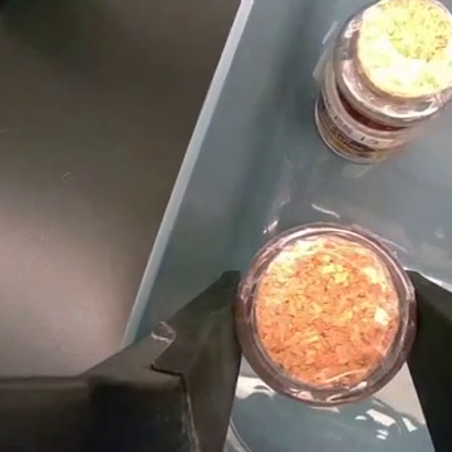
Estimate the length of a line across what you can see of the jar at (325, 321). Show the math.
True size ≈ 3.7 cm
Edge pixels: (325, 224), (325, 404)
Size in pixels = 404 - 224 = 180 px
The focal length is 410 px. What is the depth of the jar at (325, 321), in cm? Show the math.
Distance = focal length * true size / size in pixels = 410 * 3.7 / 180 = 8.4 cm
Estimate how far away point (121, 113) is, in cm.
17.5
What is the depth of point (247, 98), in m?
0.17
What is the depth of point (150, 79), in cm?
17.7
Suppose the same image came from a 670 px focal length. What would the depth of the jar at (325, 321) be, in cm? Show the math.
Distance = focal length * true size / size in pixels = 670 * 3.7 / 180 = 13.8 cm
